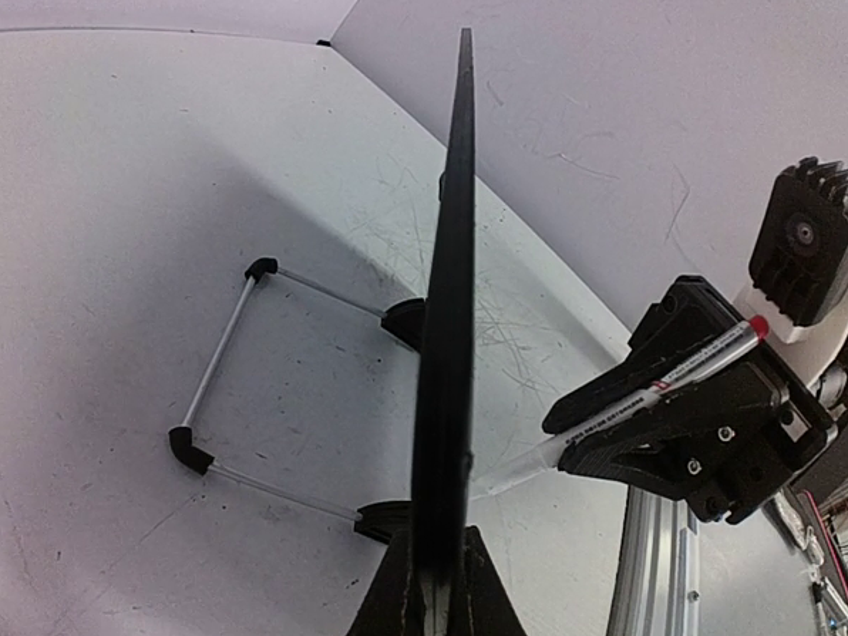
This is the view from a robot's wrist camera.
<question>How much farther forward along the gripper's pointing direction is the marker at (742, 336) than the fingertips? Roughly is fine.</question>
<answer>Approximately 7 cm.</answer>
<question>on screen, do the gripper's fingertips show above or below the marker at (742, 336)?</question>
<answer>Below.</answer>
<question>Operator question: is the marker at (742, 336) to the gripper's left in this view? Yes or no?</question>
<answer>No.</answer>
